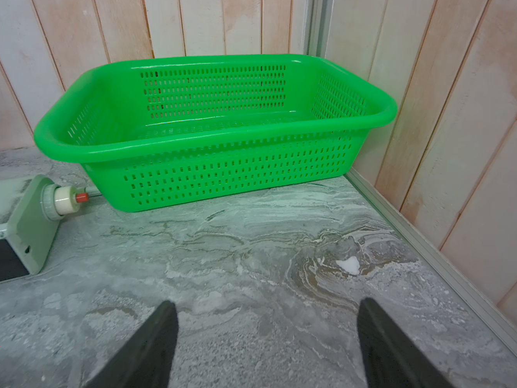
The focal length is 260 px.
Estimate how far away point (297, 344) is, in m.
0.191
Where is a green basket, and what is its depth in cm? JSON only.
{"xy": [254, 143], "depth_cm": 26.0}
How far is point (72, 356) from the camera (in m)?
0.180
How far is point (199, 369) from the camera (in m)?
0.177
